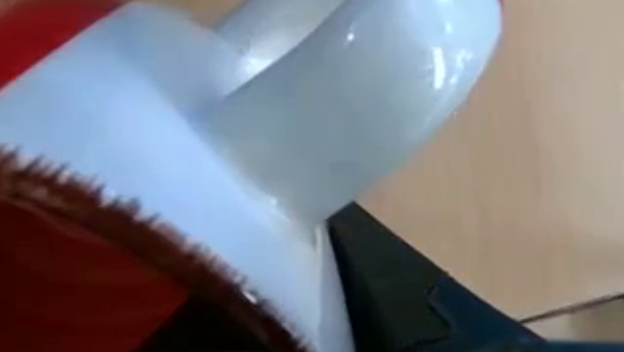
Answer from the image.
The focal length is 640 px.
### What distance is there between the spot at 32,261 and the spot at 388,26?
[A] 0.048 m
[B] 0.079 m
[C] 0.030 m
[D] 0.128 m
B

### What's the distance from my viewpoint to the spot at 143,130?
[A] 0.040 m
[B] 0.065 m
B

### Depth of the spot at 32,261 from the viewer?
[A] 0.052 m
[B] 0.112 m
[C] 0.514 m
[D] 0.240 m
B

